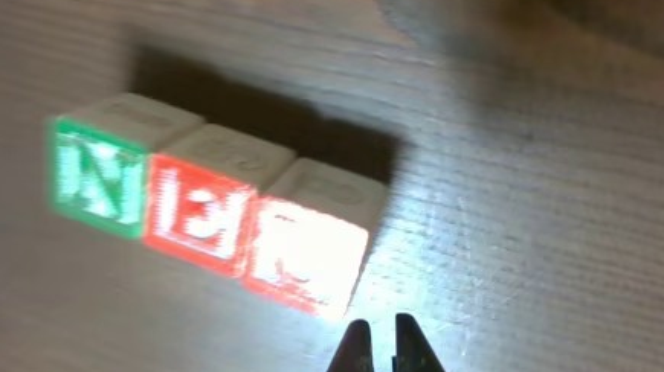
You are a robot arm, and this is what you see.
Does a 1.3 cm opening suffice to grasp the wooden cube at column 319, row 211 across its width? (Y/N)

N.

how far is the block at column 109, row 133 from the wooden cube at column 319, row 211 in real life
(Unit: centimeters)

6.0 cm.

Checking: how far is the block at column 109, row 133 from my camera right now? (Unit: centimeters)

13.0 cm.

